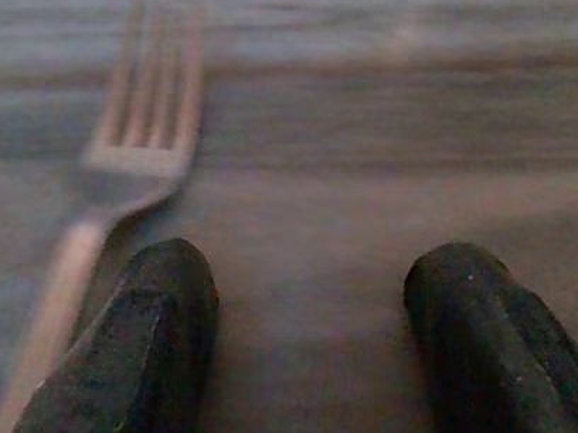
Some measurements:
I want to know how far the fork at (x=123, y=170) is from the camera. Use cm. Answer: Approximately 12.4 cm.
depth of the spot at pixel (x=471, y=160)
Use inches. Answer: 5.1 in, roughly.
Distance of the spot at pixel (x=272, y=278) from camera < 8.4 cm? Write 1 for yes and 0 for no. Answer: 0
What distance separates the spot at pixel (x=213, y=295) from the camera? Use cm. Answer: Somewhere near 9.9 cm.
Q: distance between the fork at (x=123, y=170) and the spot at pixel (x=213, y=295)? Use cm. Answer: approx 4.1 cm
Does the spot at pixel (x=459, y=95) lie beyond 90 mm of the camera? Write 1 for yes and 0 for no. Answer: 1
